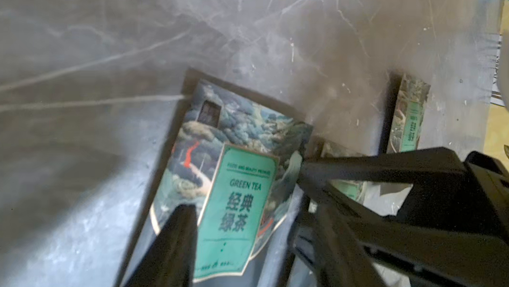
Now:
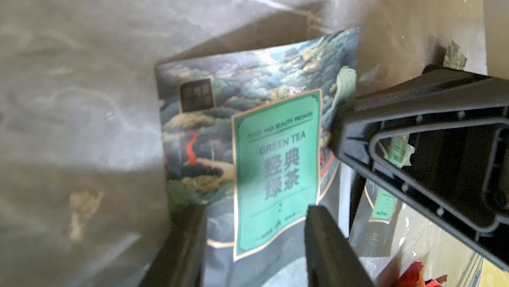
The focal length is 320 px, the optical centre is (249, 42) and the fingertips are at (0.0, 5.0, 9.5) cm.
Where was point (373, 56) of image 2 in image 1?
[305, 111]
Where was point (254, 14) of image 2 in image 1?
[142, 113]
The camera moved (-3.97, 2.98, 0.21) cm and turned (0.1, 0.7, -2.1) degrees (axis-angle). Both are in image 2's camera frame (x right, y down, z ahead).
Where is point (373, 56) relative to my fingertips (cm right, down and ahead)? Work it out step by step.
In image 1: (305, 111)
Lens distortion: small
Without the rotation = (305, 111) rotated by (-0.1, -0.7, 2.1) degrees = (298, 113)
Shift in x = 298 − 373 = -75 px
Pixels from centre = 298 − 249 = 49 px
Depth = (focal length × move right − pixels from centre × move ahead) ÷ shift = (320 × (-3.97) − 49 × 0.21) ÷ (-75) = (-1270.4 − 10.29) ÷ (-75) = -1280.69 ÷ (-75) = 17.1 cm
Right of the camera = (x − centre x) × depth ÷ focal length = (373 − 249) × 17.1 ÷ 320 = 6.6 cm
Down from the camera = (y − centre y) × depth ÷ focal length = (56 − 42) × 17.1 ÷ 320 = 0.7 cm
Offset = (right, down, depth) − fingertips = (6.6, 0.7, 17.1) − (0.0, 5.0, 9.5) = (6.6, -4.3, 7.6) cm
Would closing now pinch that exact spot? no
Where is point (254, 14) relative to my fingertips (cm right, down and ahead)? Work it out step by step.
In image 1: (142, 113)
Lens distortion: small
Without the rotation = (142, 113) rotated by (-0.1, -0.7, 2.1) degrees = (135, 110)
Shift in x = 135 − 254 = -119 px
Pixels from centre = 135 − 249 = -114 px
Depth = (focal length × move right − pixels from centre × move ahead) ÷ shift = (320 × (-3.97) − (-114) × 0.21) ÷ (-119) = (-1270.4 − (-23.94)) ÷ (-119) = -1246.46 ÷ (-119) = 10.5 cm
Right of the camera = (x − centre x) × depth ÷ focal length = (254 − 249) × 10.5 ÷ 320 = 0.2 cm
Down from the camera = (y − centre y) × depth ÷ focal length = (14 − 42) × 10.5 ÷ 320 = -0.9 cm
Offset = (right, down, depth) − fingertips = (0.2, -0.9, 10.5) − (0.0, 5.0, 9.5) = (0.2, -5.9, 1.0) cm
Would closing now pinch that exact spot? no
